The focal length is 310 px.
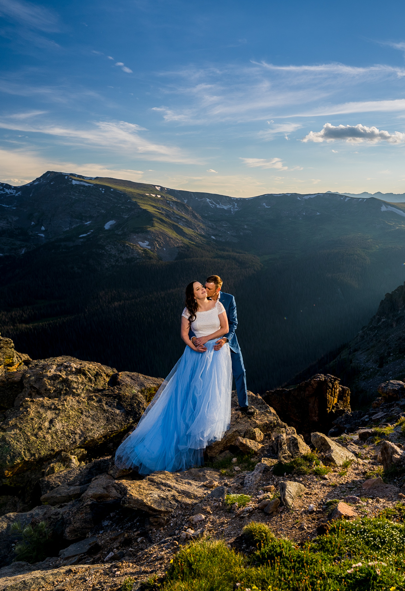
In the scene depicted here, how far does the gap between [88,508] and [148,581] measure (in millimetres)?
3762

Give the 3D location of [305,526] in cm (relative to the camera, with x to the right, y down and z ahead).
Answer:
(196, 440, 588)

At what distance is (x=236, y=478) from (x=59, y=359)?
32.1 feet

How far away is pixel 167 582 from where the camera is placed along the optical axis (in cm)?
455

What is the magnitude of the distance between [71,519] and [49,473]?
10.7ft

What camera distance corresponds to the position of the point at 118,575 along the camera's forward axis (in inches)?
211

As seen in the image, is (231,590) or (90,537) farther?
(90,537)

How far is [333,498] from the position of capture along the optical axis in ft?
22.5

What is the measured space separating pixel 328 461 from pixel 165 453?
4.67 metres

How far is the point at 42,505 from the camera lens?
8930 millimetres

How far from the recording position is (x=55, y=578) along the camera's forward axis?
5.53 m

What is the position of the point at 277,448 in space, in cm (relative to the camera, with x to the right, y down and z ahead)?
(230, 470, 948)

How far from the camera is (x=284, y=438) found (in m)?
9.31

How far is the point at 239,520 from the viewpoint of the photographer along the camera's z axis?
639 cm

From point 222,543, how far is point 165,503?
7.52 feet

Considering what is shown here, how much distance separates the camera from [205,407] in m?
9.74

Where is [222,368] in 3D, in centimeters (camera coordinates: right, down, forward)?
(68, 246, 1036)

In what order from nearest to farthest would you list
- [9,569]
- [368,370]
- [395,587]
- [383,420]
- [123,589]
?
[395,587], [123,589], [9,569], [383,420], [368,370]

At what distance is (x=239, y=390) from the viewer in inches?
450

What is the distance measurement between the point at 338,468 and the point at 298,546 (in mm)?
3572

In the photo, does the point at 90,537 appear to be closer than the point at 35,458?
Yes

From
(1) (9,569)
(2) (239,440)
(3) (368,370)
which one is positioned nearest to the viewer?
(1) (9,569)

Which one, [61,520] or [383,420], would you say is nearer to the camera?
[61,520]
